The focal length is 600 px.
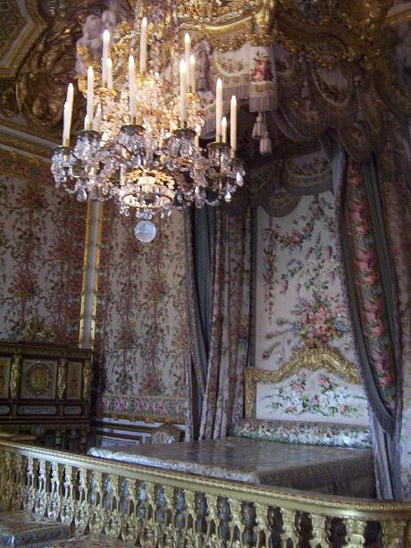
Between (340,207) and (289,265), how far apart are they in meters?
1.26

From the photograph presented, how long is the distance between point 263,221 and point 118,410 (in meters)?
2.33

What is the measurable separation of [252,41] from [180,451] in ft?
7.92

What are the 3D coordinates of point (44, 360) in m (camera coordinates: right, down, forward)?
(-1.44, 0.77, 5.39)

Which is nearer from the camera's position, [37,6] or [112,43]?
[112,43]

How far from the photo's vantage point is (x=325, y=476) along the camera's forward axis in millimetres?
3396

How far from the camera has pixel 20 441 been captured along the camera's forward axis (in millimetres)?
3553

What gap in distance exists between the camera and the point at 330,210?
4.71 m

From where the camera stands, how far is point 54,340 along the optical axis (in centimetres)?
584

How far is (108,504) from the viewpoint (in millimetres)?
3229

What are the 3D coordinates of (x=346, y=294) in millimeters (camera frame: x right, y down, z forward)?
(859, 125, 3680)

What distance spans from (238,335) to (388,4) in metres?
2.58

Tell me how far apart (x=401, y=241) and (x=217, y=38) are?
5.37 ft

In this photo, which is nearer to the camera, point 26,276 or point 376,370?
point 376,370

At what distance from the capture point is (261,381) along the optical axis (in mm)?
4836

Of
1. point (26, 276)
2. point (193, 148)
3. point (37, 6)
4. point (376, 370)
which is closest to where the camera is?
point (193, 148)

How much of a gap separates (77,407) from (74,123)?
2.71 metres

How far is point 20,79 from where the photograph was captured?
540 cm

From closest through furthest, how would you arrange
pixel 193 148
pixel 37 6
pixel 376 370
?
pixel 193 148, pixel 376 370, pixel 37 6

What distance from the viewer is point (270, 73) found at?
10.3 feet

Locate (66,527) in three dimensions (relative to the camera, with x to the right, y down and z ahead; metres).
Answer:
(-0.66, 1.21, 2.88)

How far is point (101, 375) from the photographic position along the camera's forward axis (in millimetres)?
6086

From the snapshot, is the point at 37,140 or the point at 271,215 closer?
the point at 271,215
